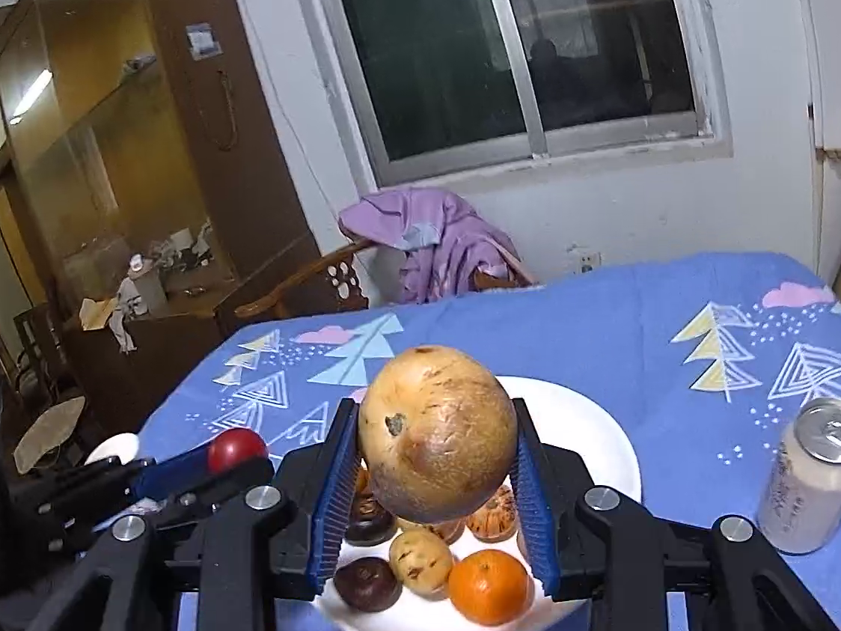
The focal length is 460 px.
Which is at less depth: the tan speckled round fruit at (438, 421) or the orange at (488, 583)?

The tan speckled round fruit.

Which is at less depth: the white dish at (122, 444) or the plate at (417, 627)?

The plate.

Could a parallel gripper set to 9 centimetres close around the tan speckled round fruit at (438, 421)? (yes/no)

Yes.

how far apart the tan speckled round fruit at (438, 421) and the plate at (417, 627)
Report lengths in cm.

Around 23.1 centimetres.

